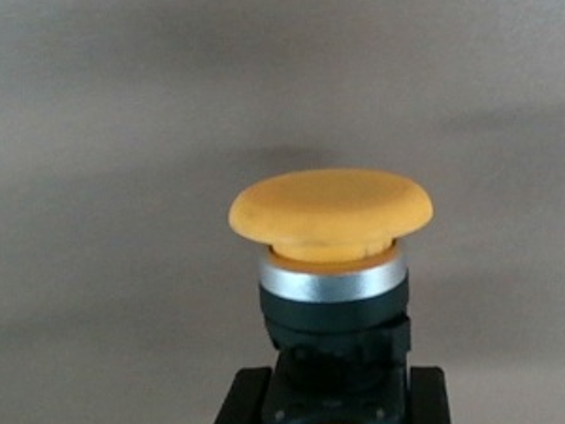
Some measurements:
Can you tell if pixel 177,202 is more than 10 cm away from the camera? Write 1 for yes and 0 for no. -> 1
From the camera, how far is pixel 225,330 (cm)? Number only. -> 22.7
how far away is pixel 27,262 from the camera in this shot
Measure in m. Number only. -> 0.229
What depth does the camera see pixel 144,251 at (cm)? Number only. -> 22.3
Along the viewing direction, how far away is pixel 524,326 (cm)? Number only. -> 21.3
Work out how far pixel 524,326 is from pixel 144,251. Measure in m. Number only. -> 0.114
